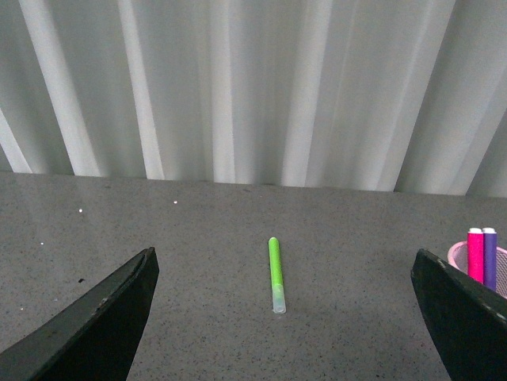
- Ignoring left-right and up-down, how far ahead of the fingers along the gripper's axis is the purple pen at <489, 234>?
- ~22.0 cm
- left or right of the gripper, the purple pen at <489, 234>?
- right
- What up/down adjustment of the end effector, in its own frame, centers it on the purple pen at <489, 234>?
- 15.6 cm down
